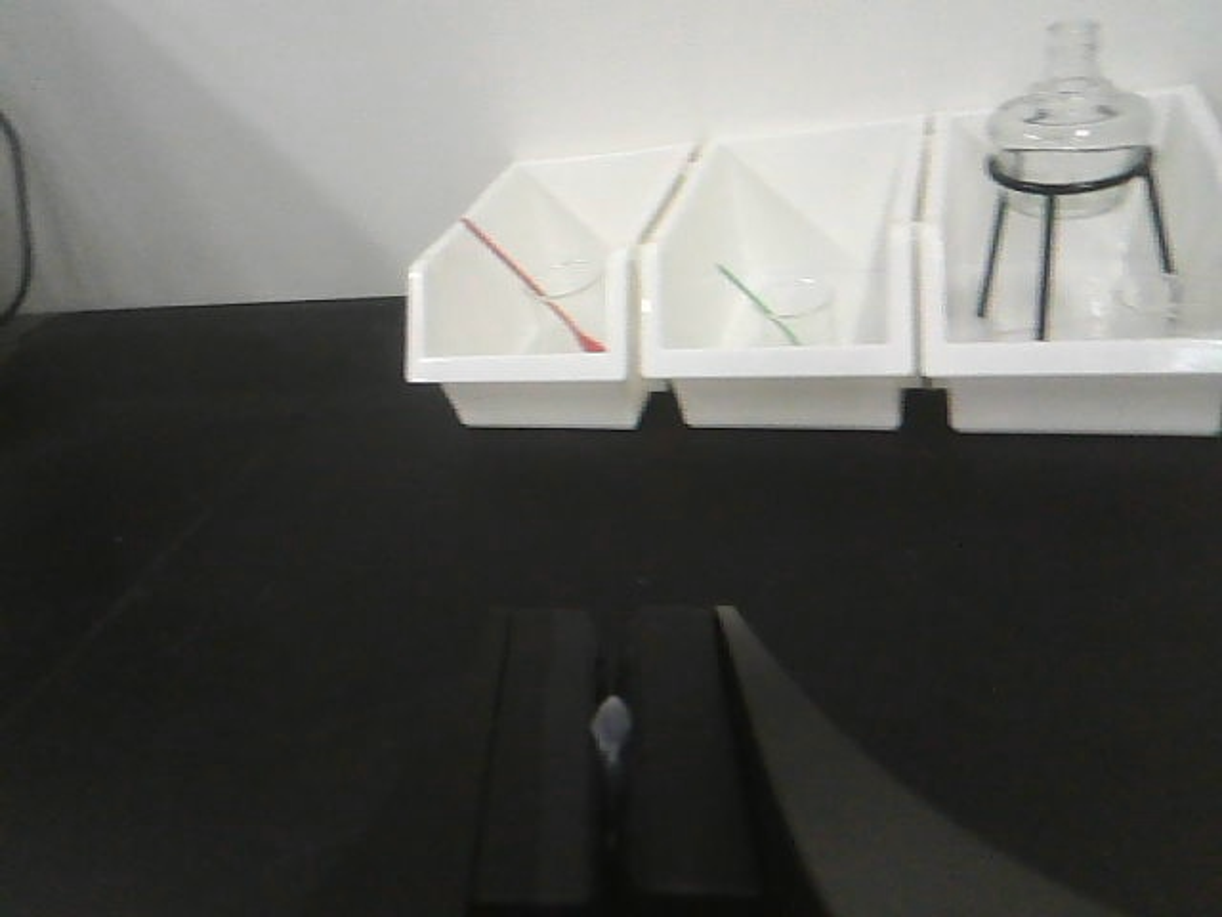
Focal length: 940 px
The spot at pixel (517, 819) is 25.0 centimeters above the table.
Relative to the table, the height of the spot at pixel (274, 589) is 0.0 centimeters.
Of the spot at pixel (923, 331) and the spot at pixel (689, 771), the spot at pixel (923, 331) is lower.
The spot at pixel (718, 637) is 23.3 centimeters above the table.
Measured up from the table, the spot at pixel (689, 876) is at 24.3 centimeters.
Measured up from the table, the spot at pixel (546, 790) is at 24.8 centimeters.
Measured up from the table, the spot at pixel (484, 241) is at 9.7 centimeters.
